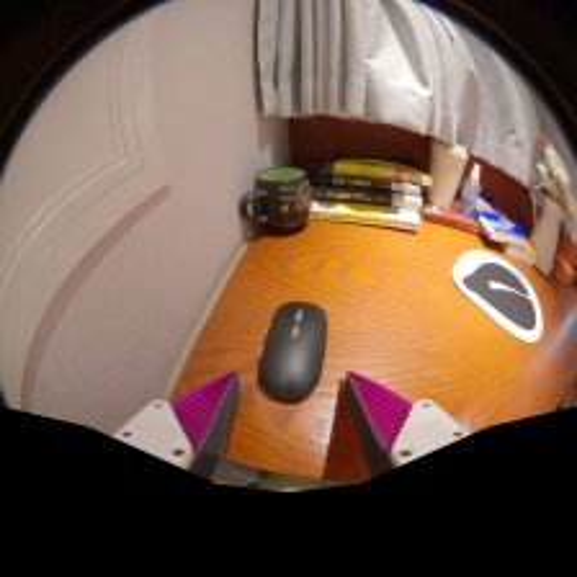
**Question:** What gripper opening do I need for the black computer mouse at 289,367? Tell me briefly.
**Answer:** I'd say 0.057 metres.

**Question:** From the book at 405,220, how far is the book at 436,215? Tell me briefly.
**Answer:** That's roughly 0.109 metres.

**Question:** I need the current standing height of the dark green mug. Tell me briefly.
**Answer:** It stands 0.100 metres high.

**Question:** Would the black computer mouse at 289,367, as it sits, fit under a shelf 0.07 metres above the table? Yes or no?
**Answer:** Yes

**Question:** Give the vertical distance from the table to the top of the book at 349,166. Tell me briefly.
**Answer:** It reaches 0.094 metres.

